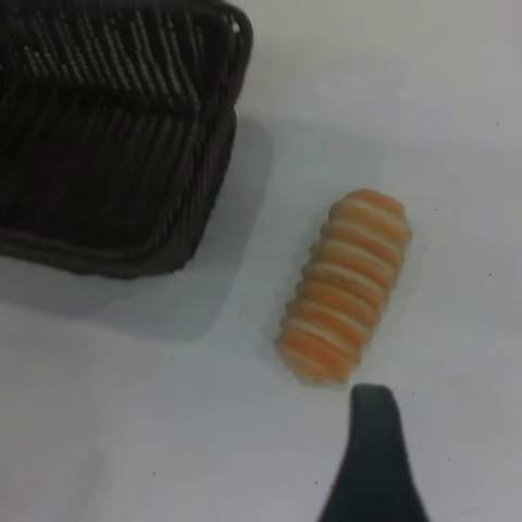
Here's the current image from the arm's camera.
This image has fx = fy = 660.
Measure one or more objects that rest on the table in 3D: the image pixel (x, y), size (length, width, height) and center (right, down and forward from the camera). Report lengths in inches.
- orange striped bread: [350, 274], [5.7, 2.3, 1.7], [2.3, 0.7, 18.1] in

